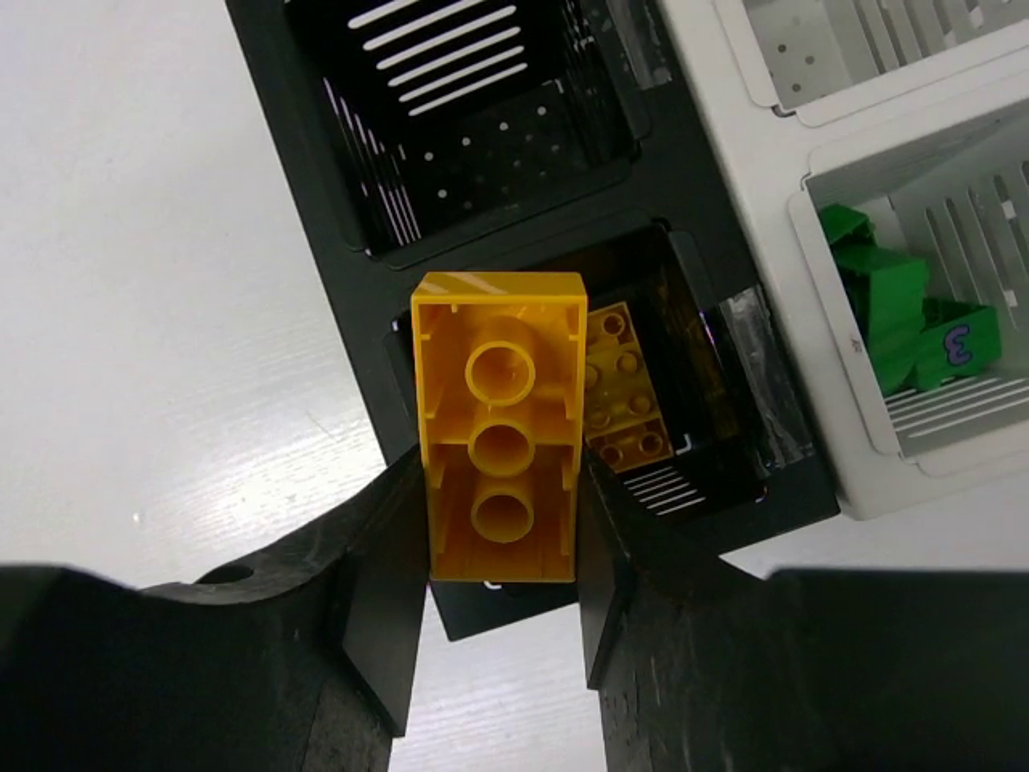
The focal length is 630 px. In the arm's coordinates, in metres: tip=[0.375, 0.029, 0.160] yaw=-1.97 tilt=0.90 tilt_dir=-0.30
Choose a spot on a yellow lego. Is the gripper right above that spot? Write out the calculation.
Yellow lego: pixel (497, 402)
Where the gripper would land: (503, 462)
Error right in the image ~ 0.003 m
Error up in the image ~ 0.014 m
Image right, in the arm's axes = (cos(yaw), sin(yaw)) = (cos(-1.97), sin(-1.97)) = (-0.389, -0.921)
Image up, in the arm's axes = (-sin(yaw), cos(yaw)) = (0.921, -0.389)
Move = error right * image right + error up * image up = 0.003 * (-0.389, -0.921) + 0.014 * (0.921, -0.389) = (0.012, -0.008) m
New position = tip + move = (0.375, 0.029) + (0.012, -0.008) = (0.387, 0.021) m
Distance to move = sqrt(0.012**2 + (-0.008)**2) = 0.014 m
Lined up (within 0.02 m)? 0.014 < 0.02, so yes
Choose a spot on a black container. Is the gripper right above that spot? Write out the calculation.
Black container: pixel (362, 306)
Where the gripper would land: (503, 462)
Error right in the image ~ -0.040 m
Error up in the image ~ 0.038 m
Image right, in the arm's axes = (cos(yaw), sin(yaw)) = (cos(-1.97), sin(-1.97)) = (-0.389, -0.921)
Image up, in the arm's axes = (-sin(yaw), cos(yaw)) = (0.921, -0.389)
Move = error right * image right + error up * image up = -0.040 * (-0.389, -0.921) + 0.038 * (0.921, -0.389) = (0.051, 0.022) m
New position = tip + move = (0.375, 0.029) + (0.051, 0.022) = (0.426, 0.051) m
Distance to move = sqrt(0.051**2 + 0.022**2) = 0.056 m
Lined up (within 0.02 m)? 0.056 >= 0.02, so no
